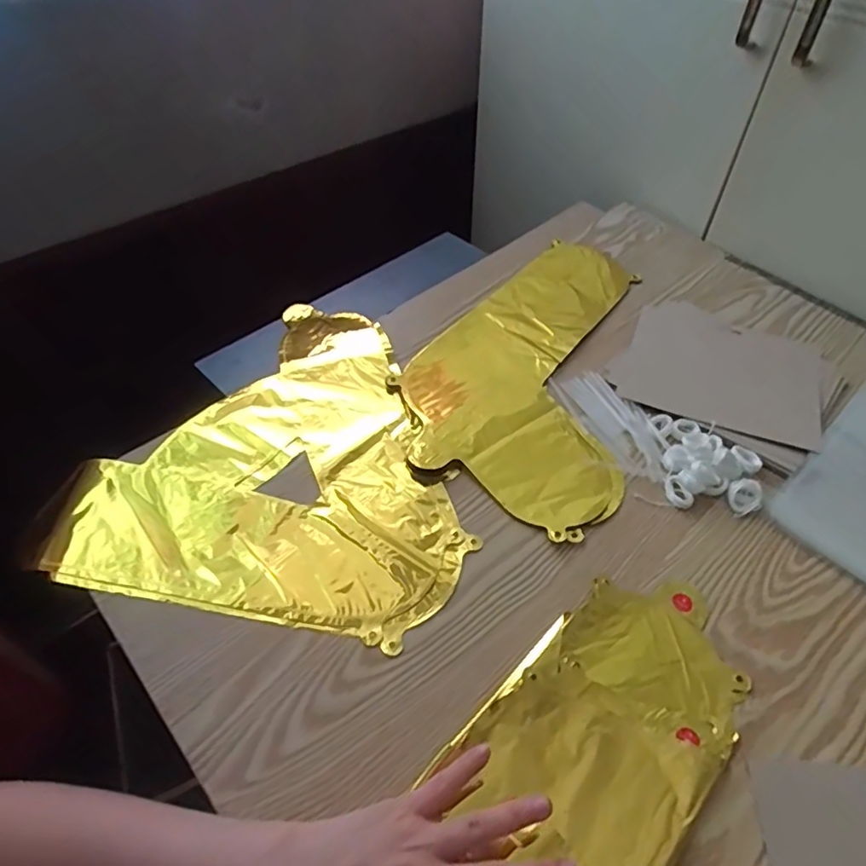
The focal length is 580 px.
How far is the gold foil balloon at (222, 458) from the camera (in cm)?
55.5
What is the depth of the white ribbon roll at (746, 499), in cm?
50.8
